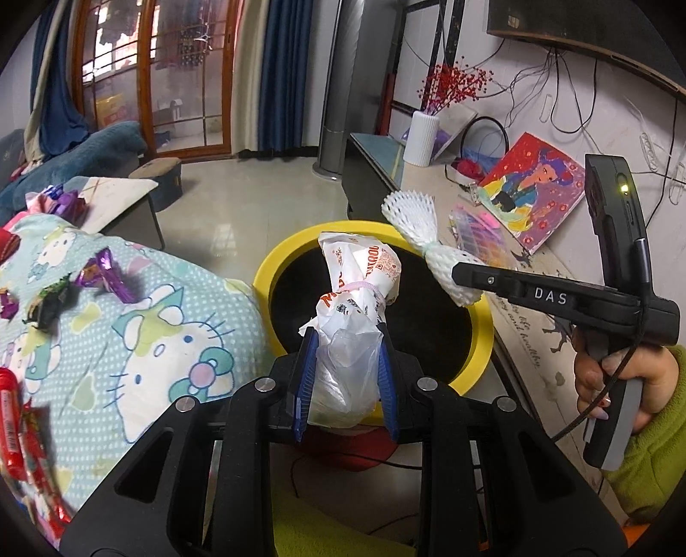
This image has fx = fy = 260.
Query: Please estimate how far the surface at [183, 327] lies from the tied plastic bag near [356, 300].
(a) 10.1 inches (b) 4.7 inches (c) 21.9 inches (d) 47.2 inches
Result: b
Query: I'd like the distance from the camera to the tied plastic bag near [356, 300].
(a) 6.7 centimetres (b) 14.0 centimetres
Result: b
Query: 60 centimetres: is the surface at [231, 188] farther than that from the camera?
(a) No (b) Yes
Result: b
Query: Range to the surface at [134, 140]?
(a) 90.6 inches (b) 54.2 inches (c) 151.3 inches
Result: b
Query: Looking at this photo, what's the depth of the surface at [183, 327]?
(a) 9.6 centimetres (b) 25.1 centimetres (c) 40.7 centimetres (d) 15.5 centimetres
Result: d
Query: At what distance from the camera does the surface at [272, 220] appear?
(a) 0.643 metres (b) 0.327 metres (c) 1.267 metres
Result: c
